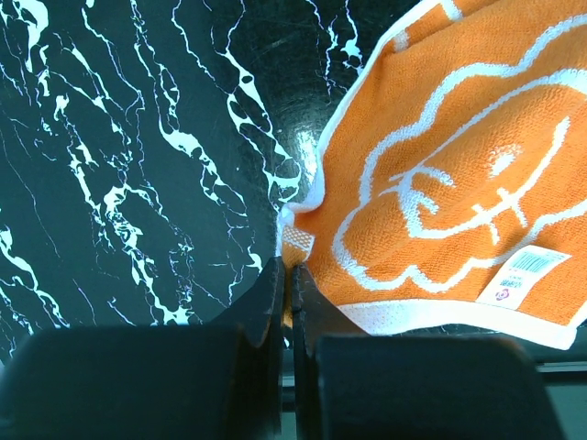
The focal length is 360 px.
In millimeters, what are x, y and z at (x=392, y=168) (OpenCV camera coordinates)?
(52, -30, 193)

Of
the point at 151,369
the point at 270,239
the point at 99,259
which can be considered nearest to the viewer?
the point at 151,369

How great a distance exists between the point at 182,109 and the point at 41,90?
11.8 centimetres

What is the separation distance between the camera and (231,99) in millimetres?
230

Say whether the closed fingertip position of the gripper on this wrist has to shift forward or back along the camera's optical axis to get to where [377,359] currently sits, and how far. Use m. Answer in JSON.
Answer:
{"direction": "back", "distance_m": 0.109}

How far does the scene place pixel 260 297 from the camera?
101 mm

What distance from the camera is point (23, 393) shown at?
1.20 inches

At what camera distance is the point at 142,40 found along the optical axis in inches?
9.15

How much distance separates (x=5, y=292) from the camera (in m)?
0.354

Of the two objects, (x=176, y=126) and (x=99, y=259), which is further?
(x=99, y=259)

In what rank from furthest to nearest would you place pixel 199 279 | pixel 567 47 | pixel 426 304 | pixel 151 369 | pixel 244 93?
pixel 199 279 → pixel 244 93 → pixel 426 304 → pixel 567 47 → pixel 151 369

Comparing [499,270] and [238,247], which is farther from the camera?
[238,247]

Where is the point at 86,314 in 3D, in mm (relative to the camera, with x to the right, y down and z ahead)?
(-196, 86, 333)

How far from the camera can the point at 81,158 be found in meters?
0.276

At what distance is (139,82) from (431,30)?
7.35 inches

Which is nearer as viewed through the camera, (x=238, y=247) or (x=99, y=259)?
(x=238, y=247)

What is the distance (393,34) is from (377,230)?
10.6cm

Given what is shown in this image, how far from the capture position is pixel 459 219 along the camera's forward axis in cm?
18.8

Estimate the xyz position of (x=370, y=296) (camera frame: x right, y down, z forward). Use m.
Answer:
(0.040, 0.039, 0.190)

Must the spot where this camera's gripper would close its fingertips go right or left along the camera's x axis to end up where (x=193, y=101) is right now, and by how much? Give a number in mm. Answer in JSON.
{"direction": "left", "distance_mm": 65}

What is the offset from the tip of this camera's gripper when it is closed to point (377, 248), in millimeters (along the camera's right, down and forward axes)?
(42, -7, 26)

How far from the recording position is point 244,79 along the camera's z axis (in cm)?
22.3

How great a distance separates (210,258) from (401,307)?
5.79 inches

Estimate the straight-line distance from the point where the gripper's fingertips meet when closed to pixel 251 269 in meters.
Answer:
0.124

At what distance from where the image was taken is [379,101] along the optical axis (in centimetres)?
20.4

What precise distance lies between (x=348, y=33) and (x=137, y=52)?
5.51 inches

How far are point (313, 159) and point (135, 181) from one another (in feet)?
0.455
